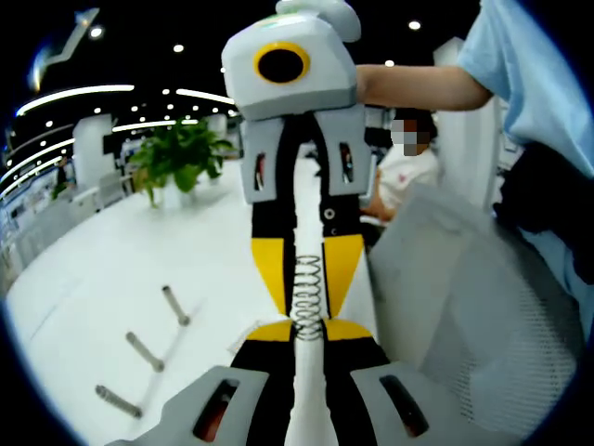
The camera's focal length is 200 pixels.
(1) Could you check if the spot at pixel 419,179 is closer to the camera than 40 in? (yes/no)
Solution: yes
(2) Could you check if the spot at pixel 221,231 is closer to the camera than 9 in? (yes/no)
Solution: no
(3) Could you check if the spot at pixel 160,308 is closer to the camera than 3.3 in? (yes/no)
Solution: no
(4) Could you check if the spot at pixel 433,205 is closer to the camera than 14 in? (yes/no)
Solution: yes
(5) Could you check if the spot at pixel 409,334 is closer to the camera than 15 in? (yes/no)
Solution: yes
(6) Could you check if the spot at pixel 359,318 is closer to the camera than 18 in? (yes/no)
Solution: yes
